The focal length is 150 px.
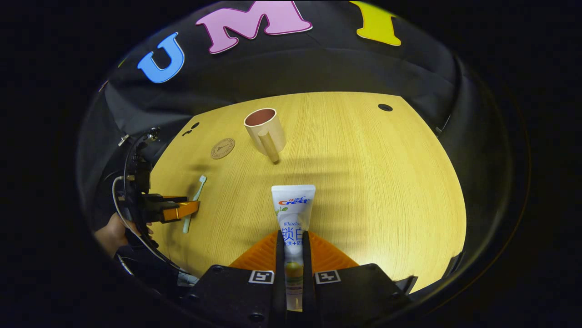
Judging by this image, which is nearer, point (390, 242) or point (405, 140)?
point (390, 242)

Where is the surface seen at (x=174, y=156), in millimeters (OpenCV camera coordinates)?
(-506, -56, 483)

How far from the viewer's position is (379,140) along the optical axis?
315 millimetres

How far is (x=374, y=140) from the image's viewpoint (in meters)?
0.319

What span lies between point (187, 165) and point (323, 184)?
17.84 inches

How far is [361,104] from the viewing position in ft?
1.395

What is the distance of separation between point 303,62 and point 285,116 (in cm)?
24.2

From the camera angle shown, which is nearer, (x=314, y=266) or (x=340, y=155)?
(x=314, y=266)

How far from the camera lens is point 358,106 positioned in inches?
16.50

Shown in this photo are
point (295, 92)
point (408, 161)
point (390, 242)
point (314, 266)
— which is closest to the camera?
point (314, 266)

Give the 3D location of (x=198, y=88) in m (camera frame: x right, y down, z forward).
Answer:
(-0.423, -0.409, 0.472)

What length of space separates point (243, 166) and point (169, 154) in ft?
1.597

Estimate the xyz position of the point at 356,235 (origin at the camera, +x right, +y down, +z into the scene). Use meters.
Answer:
(0.110, 0.131, 0.207)

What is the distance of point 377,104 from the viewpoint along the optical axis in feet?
1.347

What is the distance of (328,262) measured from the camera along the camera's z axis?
0.259ft

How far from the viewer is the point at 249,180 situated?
0.324 metres

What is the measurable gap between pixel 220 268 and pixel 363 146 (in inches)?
14.00

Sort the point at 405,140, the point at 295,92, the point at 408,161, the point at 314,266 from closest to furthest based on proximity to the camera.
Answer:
the point at 314,266
the point at 408,161
the point at 405,140
the point at 295,92

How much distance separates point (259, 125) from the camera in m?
0.282

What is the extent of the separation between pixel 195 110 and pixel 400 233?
0.986 meters

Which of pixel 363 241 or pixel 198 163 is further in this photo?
pixel 198 163

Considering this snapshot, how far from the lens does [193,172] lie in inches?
15.24

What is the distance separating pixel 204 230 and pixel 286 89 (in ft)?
1.988
